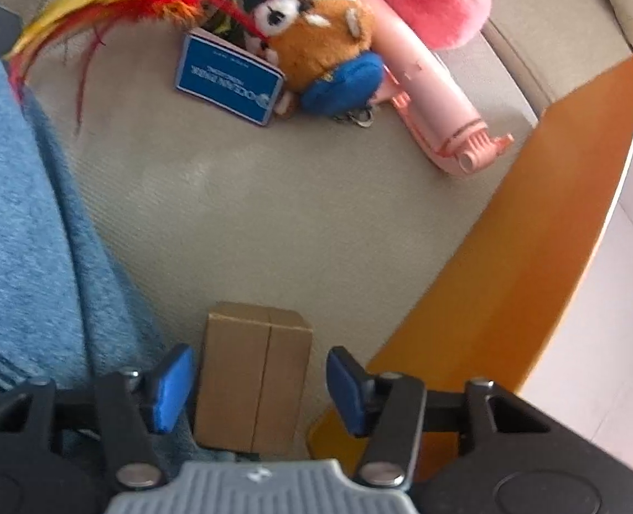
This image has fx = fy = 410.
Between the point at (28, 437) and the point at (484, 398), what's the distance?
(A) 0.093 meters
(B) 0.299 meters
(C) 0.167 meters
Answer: A
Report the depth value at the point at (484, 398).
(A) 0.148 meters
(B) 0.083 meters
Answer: B
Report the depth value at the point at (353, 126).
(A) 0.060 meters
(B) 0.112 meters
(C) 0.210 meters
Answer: C
